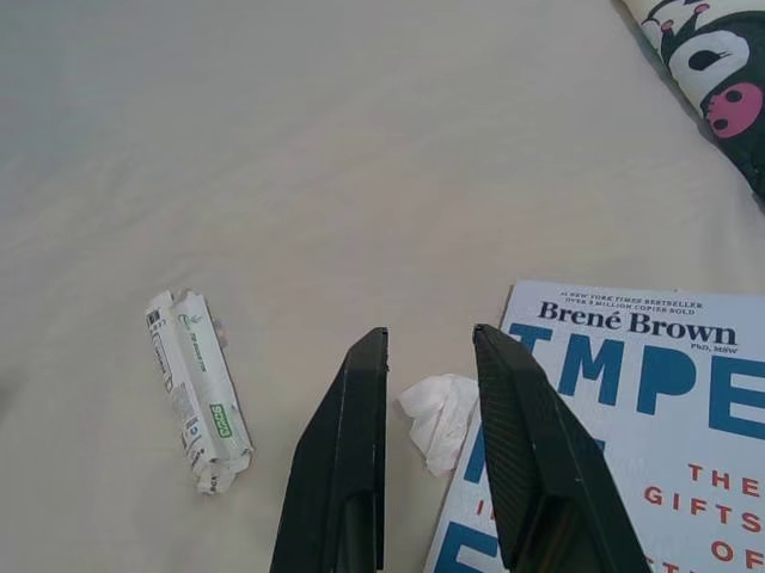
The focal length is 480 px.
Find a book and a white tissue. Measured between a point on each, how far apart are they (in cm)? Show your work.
Book: pixel (660, 370), depth: about 25.0 cm
White tissue: pixel (439, 402), depth: about 25.9 cm
Offset in the image plane: about 11.7 cm
Depth offset = 25.9 - 25.0 = 0.9 cm
Distance = sqrt(offset in the image plane^2 + depth offset^2) = sqrt(11.7^2 + 0.9^2) = 11.7 cm
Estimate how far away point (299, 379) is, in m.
0.298
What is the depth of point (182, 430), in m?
0.278
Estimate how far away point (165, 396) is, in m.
0.301
